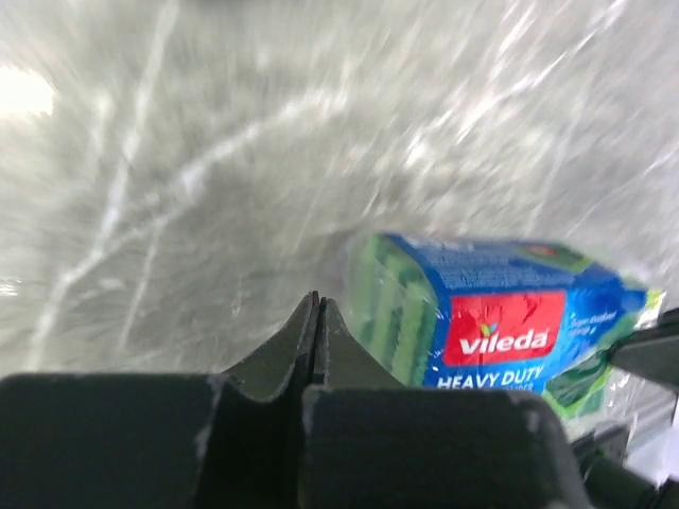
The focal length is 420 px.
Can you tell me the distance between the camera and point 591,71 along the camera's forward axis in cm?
34.1

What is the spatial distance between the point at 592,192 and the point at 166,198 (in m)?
0.37

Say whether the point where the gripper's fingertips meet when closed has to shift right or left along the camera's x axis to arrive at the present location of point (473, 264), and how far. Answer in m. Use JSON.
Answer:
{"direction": "right", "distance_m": 0.058}

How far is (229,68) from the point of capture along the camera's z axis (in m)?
0.18

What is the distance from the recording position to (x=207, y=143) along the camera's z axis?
18.6 cm

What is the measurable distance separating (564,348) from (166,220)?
0.581 ft

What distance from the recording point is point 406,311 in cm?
15.4

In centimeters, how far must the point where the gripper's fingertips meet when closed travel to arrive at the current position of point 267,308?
7.8

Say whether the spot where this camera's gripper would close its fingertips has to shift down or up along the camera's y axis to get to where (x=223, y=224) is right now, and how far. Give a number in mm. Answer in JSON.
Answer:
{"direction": "up", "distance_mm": 33}

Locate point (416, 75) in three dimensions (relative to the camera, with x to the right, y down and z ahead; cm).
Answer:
(4.6, -10.7, 24.3)

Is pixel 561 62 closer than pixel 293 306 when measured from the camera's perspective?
No

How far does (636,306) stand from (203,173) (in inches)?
7.93

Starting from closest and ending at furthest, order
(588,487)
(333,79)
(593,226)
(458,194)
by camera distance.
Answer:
(333,79)
(458,194)
(593,226)
(588,487)

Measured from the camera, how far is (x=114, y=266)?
175 mm

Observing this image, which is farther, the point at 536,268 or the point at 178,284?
the point at 178,284

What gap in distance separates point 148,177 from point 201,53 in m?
0.06

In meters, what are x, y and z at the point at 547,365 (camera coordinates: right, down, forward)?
(0.085, 0.044, 0.166)

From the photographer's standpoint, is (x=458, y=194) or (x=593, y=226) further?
(x=593, y=226)

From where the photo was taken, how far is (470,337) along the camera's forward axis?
14.6cm

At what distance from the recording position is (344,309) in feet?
0.81

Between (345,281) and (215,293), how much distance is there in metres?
0.08

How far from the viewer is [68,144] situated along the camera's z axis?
0.16 m

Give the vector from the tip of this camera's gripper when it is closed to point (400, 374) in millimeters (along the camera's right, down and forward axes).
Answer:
(30, 27, 9)

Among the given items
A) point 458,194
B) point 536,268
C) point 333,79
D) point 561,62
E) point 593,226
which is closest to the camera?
point 536,268

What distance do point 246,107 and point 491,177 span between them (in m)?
0.19

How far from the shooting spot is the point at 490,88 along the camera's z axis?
0.28 metres

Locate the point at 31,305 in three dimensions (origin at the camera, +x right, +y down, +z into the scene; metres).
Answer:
(-0.121, 0.019, 0.162)
